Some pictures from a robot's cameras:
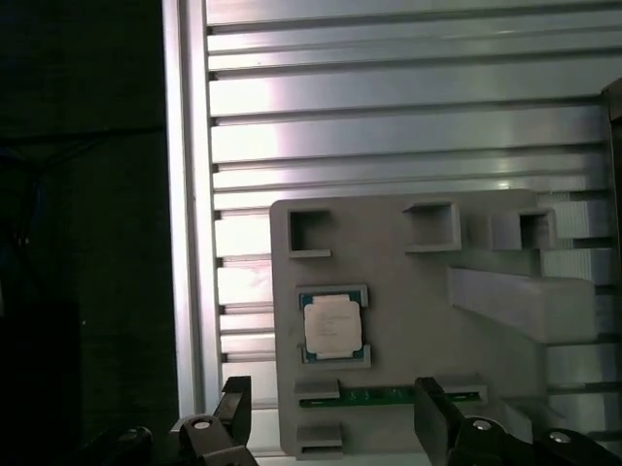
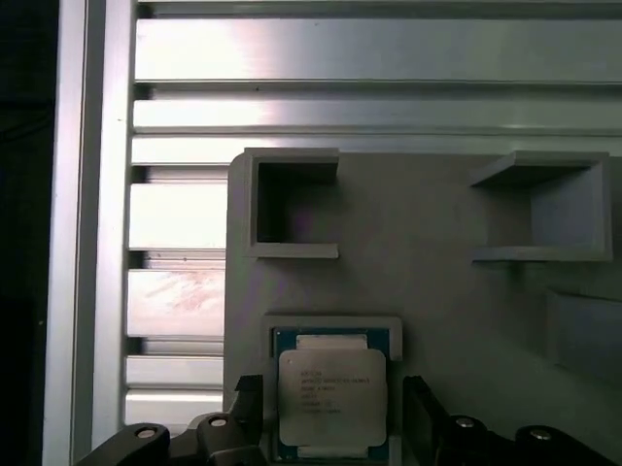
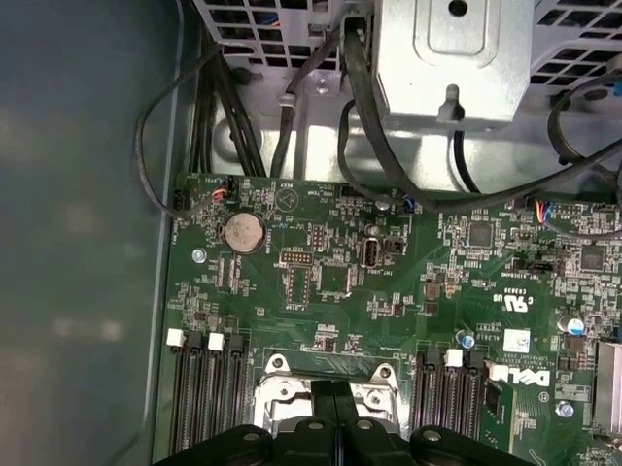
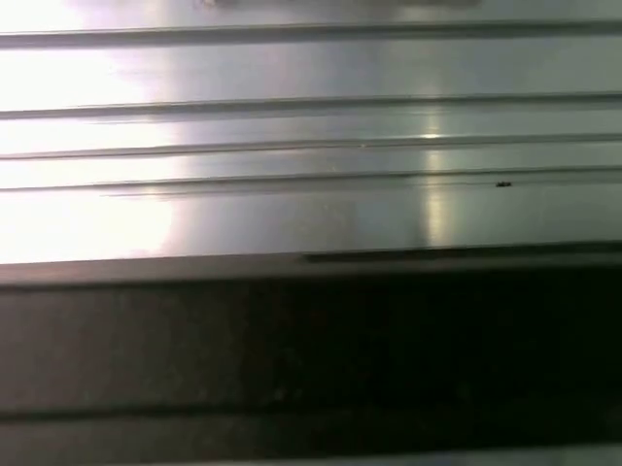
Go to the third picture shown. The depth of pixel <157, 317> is 19.8 cm.
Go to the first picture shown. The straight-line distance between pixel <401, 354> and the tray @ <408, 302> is 4.3 cm.
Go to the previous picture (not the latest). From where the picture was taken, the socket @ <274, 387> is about 19.6 cm away.
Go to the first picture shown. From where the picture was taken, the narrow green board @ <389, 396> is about 29.4 cm away.
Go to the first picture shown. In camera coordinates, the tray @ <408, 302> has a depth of 31.2 cm.
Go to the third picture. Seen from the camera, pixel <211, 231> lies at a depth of 20.4 cm.
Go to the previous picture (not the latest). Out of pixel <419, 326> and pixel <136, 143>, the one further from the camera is pixel <419, 326>.
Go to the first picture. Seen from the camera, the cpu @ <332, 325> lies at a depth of 29.7 cm.
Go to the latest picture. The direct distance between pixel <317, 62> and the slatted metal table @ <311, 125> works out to 3.3 cm.
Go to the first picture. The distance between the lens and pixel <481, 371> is 31.0 cm.
